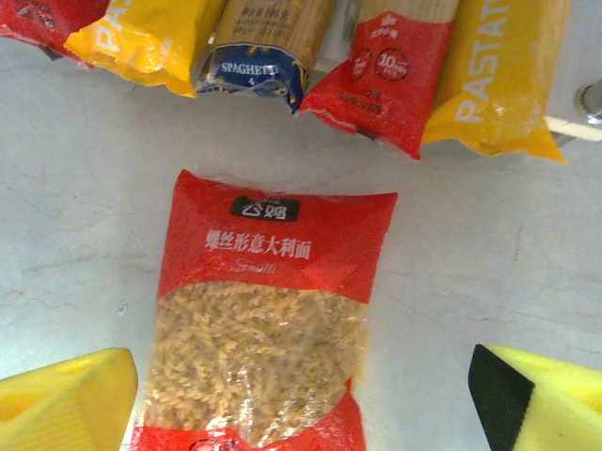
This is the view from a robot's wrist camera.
Where is the yellow pack at pixel (496, 82) left-right relative to the gripper fingers, and how far?
[a] left: 11.7 cm [b] right: 11.7 cm
Answer: b
Sideways move to line up with the red bag at pixel (268, 272), please.
[a] left: 2.1 cm [b] right: 2.1 cm
Answer: a
From the tips of the fingers, how far forward along the approach axis is the red bag at pixel (268, 272)?
[a] 28.0 cm [b] 3.8 cm [c] 7.4 cm [d] 14.4 cm
Answer: d
